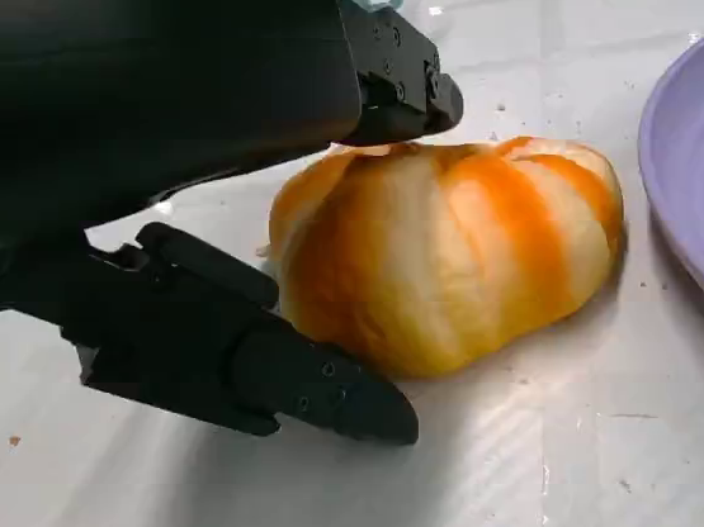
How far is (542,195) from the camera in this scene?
0.13 meters

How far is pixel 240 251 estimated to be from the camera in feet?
0.70

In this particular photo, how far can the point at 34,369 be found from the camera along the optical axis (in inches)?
7.80

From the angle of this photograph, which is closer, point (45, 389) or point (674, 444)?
point (674, 444)

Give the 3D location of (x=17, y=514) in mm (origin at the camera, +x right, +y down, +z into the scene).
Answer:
(-102, 77, 154)

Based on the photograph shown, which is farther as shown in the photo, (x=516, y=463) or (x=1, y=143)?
(x=516, y=463)

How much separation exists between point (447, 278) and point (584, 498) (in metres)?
0.06

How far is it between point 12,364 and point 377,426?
16.9 cm

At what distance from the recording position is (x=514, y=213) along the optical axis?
126 millimetres

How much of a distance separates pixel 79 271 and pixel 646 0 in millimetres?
305

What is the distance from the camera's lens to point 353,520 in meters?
0.12

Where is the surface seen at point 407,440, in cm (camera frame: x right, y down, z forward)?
(1.4, 4.4, 12.4)

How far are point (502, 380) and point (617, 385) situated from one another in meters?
0.03

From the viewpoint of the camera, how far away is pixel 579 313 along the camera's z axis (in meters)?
0.14

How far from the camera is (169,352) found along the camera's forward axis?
0.09 metres

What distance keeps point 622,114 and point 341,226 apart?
143mm

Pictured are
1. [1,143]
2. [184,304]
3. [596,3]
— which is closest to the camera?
[1,143]

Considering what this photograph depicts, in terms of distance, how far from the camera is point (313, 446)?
140 mm

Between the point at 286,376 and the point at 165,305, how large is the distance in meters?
0.03

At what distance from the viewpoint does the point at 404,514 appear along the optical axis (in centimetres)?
12.0

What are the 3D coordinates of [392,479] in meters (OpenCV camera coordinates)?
(0.010, 0.055, 0.127)

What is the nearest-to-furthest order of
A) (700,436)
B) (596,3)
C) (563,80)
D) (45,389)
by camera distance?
(700,436)
(45,389)
(563,80)
(596,3)

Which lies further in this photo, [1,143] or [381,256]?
[381,256]
